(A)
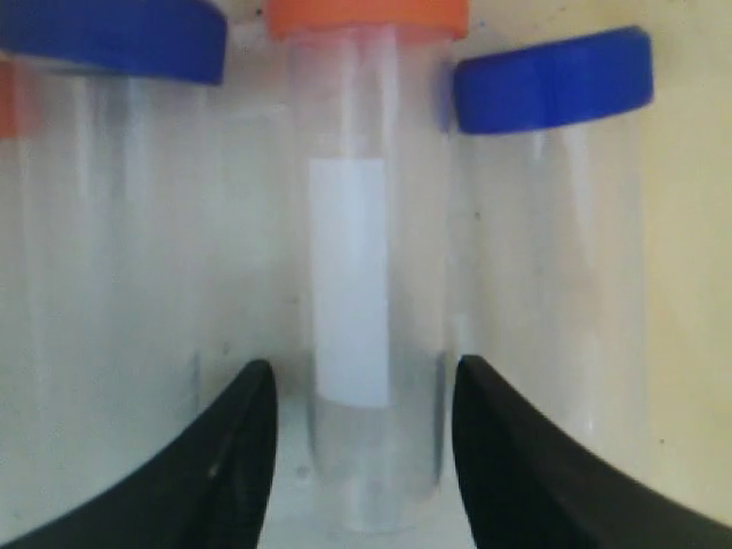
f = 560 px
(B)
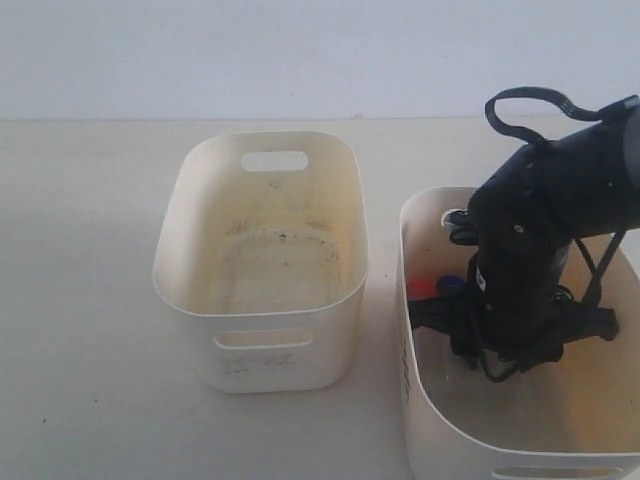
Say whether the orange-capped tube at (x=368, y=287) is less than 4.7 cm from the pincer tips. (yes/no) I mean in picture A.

yes

